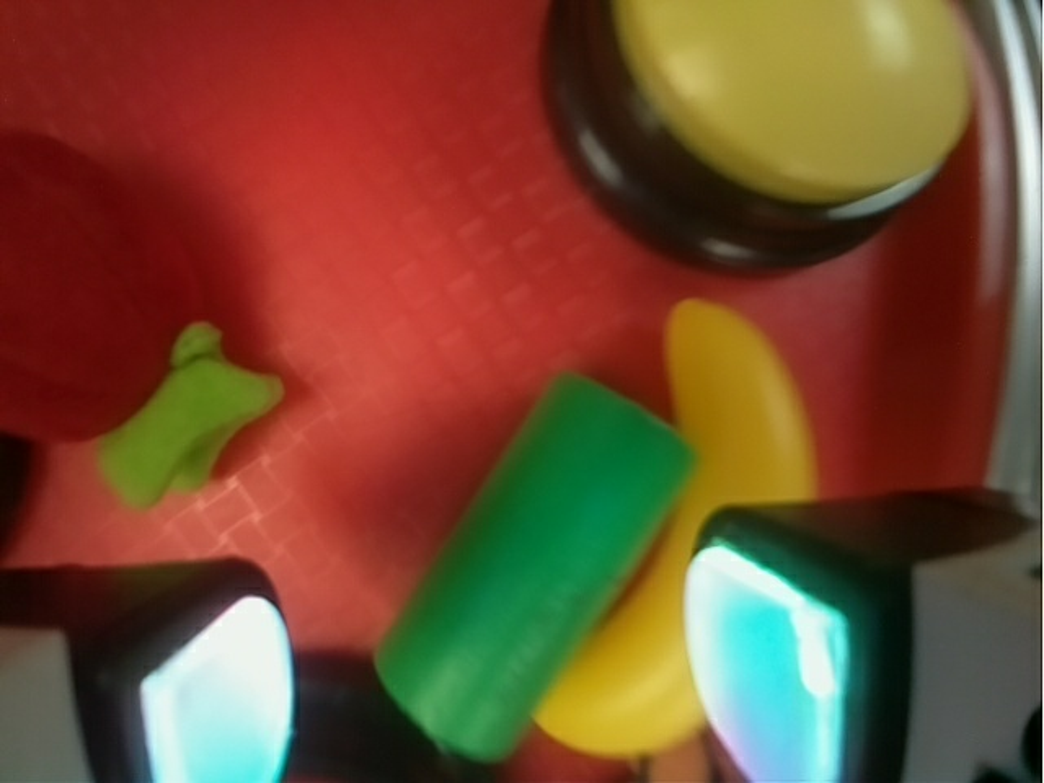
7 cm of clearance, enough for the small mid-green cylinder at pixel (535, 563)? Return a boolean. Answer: true
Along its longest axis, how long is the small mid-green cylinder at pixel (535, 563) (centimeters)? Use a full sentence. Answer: The physical length of the small mid-green cylinder at pixel (535, 563) comes to roughly 6.2 cm.
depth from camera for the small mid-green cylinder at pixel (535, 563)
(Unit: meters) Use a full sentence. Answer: The depth of the small mid-green cylinder at pixel (535, 563) is 0.086 m.
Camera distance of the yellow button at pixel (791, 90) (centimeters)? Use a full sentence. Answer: The depth of the yellow button at pixel (791, 90) is 8.2 cm.
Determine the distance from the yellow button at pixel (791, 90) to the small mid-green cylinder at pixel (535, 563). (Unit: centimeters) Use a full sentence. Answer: The segment joining the yellow button at pixel (791, 90) and the small mid-green cylinder at pixel (535, 563) has a length of 8.6 cm.
